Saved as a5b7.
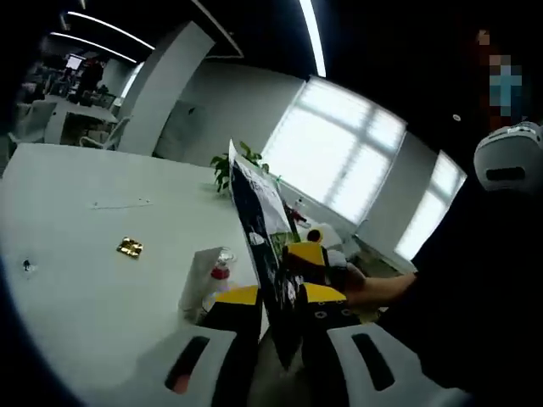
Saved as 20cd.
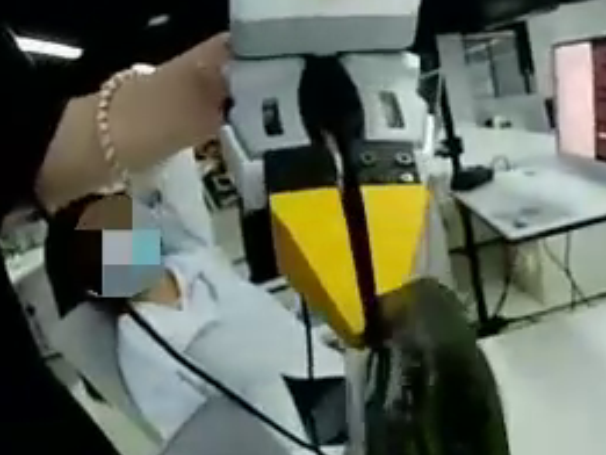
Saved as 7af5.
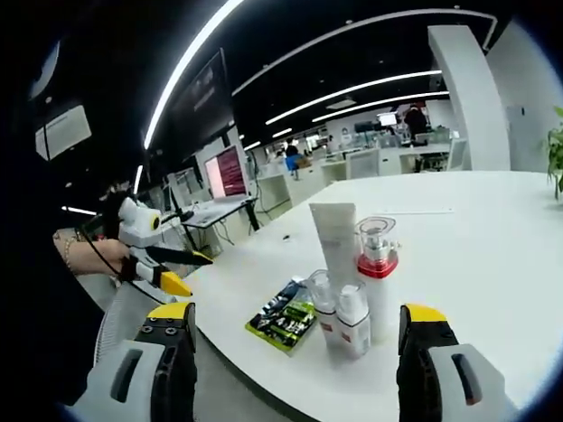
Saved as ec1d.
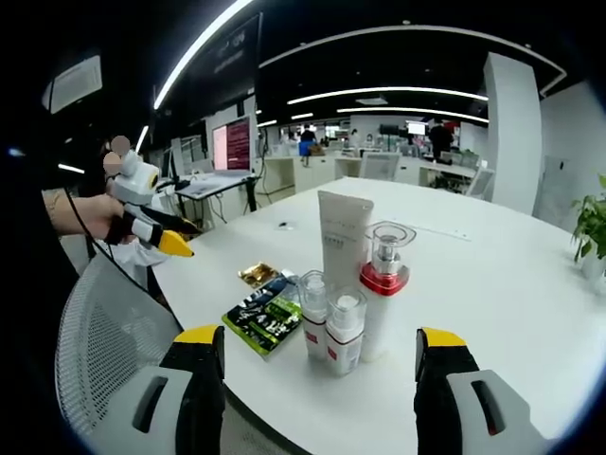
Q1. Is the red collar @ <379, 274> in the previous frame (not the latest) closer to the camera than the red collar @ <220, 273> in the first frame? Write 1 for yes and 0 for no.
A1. 1

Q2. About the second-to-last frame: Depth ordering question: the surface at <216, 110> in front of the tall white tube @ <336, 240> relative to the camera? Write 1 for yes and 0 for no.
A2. 0

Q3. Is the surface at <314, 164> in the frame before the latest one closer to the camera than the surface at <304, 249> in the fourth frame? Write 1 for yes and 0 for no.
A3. 0

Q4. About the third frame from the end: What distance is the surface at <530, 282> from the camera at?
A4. 2.02 m

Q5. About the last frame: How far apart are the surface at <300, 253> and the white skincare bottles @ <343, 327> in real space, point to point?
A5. 0.31 m

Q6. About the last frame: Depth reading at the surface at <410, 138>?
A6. 4.27 m

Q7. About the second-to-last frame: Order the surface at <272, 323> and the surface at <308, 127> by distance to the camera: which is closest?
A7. The surface at <272, 323>

